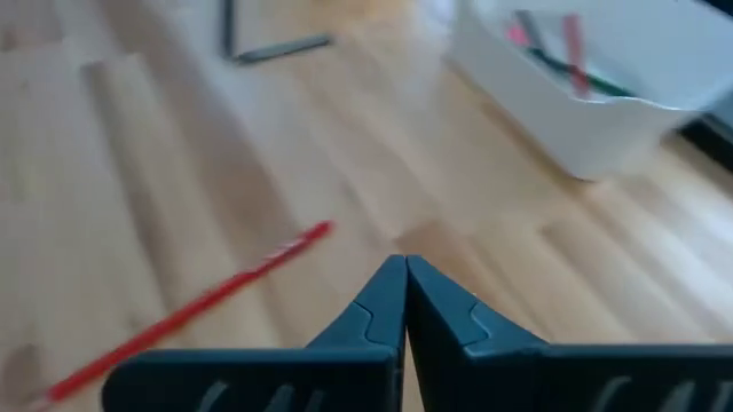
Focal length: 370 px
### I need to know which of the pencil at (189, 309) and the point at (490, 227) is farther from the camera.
the point at (490, 227)

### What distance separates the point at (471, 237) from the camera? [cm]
around 24.1 cm

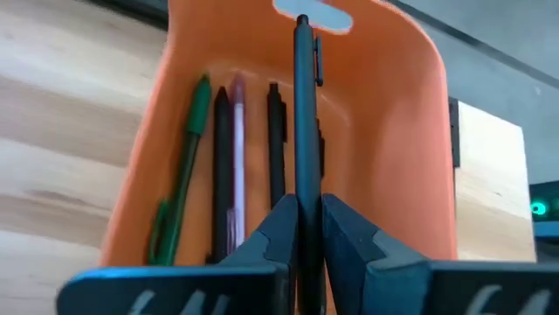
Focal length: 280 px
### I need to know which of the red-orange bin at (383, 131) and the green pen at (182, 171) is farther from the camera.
the red-orange bin

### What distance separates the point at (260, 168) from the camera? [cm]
around 18.9 cm

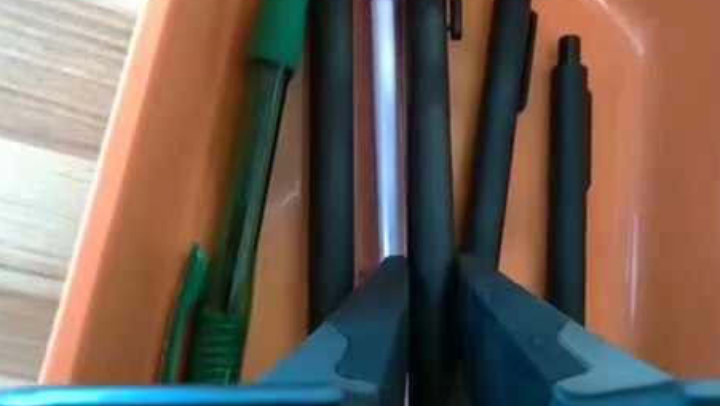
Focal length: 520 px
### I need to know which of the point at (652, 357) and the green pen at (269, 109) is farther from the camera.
the point at (652, 357)

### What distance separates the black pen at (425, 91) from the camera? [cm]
around 10.9 cm

